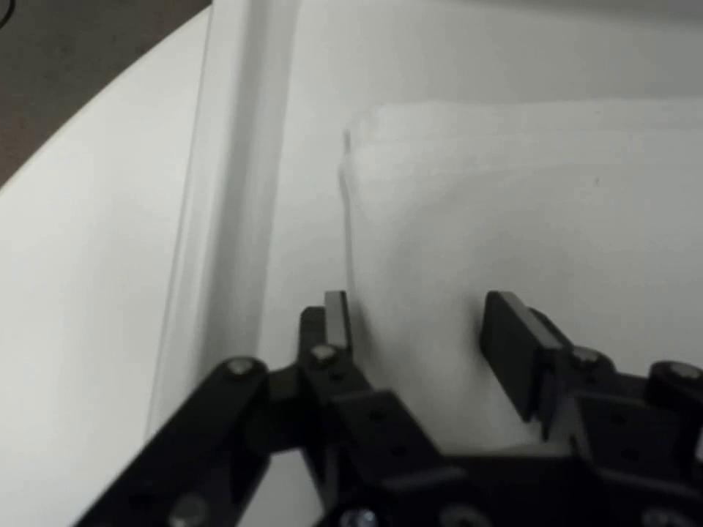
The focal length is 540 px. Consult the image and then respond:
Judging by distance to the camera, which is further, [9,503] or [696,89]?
[696,89]

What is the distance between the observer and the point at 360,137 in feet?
0.578

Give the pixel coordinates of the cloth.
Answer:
[580,213]

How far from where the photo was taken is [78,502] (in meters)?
0.160

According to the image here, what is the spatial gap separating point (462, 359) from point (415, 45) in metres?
0.116

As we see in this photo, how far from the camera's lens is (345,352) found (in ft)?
0.426

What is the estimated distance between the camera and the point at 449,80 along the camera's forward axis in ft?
0.654

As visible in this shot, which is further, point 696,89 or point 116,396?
point 696,89

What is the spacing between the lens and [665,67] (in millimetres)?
210

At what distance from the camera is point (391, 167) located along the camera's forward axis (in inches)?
6.77

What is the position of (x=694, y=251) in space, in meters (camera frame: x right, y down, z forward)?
(0.111, -0.004, 0.181)

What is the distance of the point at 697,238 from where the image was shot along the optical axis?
0.182 metres

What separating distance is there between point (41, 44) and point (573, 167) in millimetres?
1076

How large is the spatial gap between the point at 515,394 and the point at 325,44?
137 millimetres

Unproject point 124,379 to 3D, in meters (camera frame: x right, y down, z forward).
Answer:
(-0.073, 0.038, 0.170)

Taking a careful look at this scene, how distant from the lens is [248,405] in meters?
0.107

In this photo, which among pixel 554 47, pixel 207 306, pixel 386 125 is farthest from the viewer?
pixel 554 47

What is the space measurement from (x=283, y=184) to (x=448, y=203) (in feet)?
0.182
